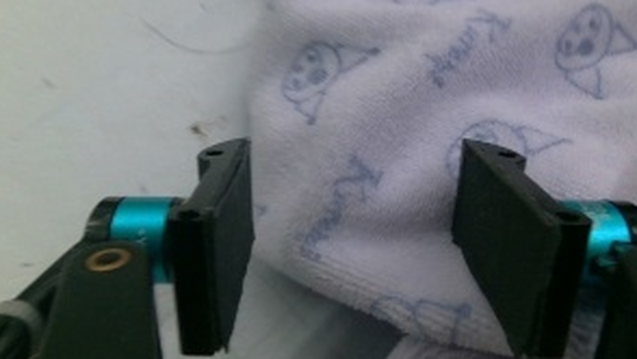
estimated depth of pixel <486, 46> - 14.0 cm
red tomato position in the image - no red tomato visible
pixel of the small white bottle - no small white bottle in view
